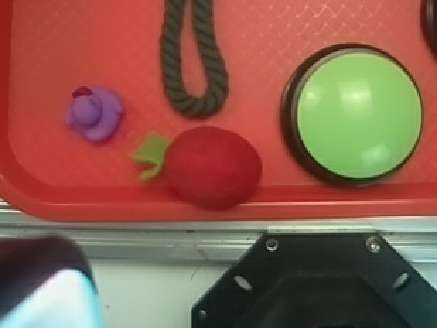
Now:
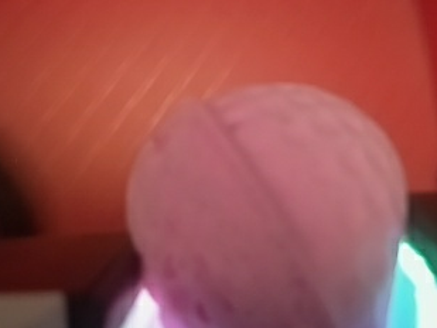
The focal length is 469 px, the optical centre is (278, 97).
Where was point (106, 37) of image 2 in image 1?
out of view
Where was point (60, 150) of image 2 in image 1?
out of view
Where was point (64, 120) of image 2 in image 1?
out of view
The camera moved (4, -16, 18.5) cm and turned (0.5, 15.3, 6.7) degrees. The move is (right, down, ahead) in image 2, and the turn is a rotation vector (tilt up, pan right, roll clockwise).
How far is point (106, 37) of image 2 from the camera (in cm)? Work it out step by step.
Match in image 1: out of view, so can't triangulate
Estimated depth: about 13.8 cm
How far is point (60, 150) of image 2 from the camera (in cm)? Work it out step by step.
Match in image 1: out of view, so can't triangulate
Estimated depth: about 13.1 cm
